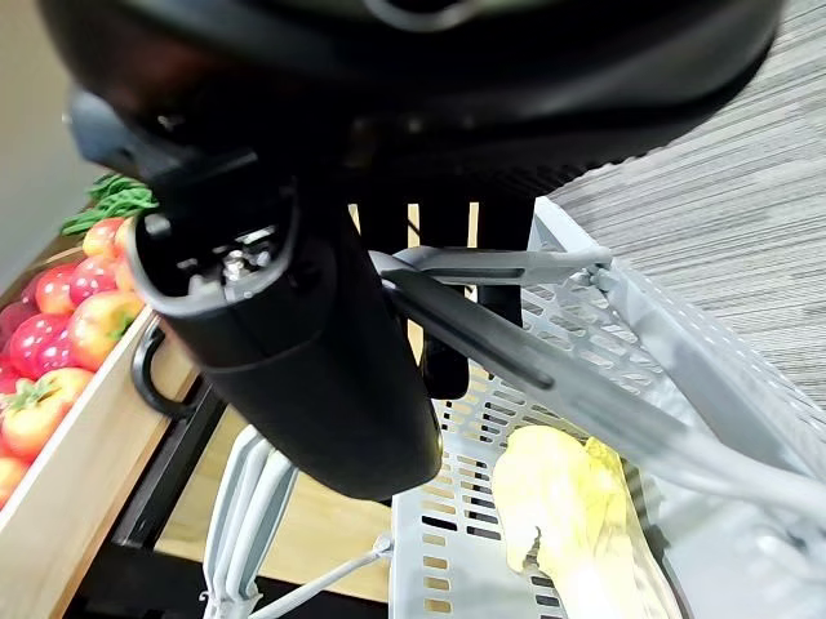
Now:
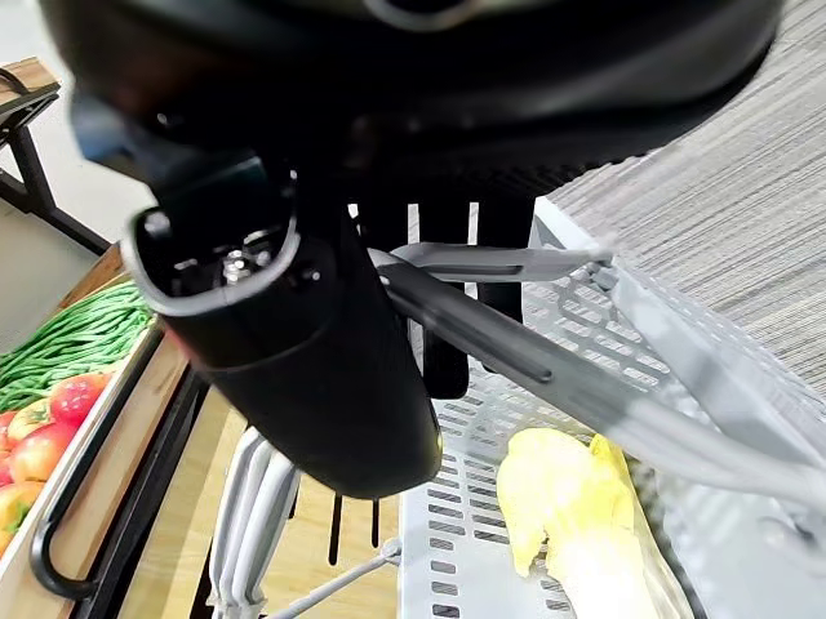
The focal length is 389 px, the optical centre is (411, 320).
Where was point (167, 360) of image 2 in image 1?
hidden
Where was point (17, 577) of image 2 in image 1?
[117, 385]
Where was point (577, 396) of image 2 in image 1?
moved
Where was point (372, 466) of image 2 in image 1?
on the gripper
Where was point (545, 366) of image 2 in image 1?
moved
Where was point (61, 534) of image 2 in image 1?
[162, 353]
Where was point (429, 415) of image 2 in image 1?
on the gripper
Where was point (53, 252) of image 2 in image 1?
hidden
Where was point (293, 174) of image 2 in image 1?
on the gripper
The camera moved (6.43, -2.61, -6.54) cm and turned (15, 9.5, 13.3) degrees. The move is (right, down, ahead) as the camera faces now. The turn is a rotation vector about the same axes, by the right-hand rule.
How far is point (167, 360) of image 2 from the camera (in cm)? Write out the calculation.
Match in image 1: hidden, so can't triangulate
Depth by eye ≈ 49.2 cm
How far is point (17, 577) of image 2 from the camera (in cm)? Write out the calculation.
Match in image 1: (117, 385)
Lens distortion: too large to triangulate
Depth by eye ≈ 29.4 cm
